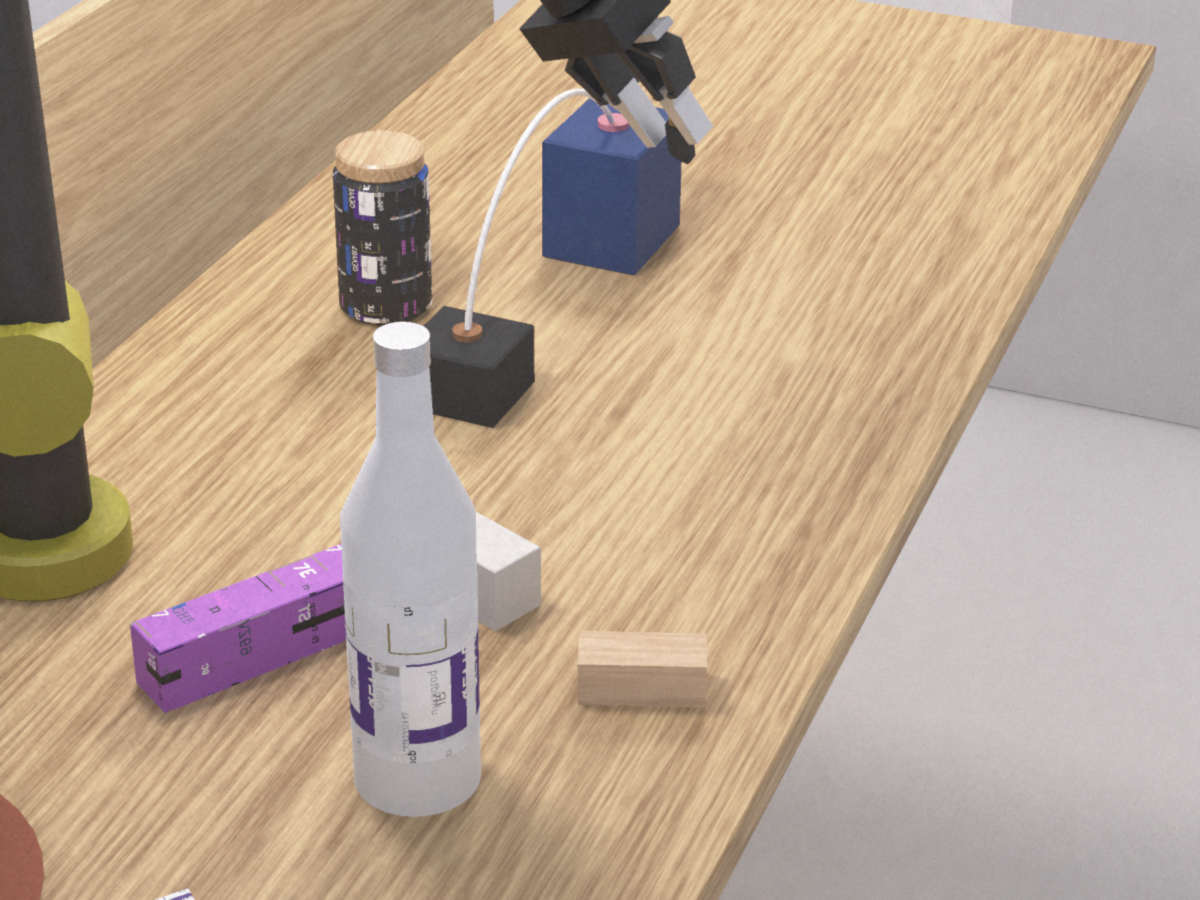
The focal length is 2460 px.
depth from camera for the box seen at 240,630 About 5.0 ft.
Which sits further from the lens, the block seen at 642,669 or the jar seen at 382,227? The jar.
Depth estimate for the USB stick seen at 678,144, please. About 5.3 ft.
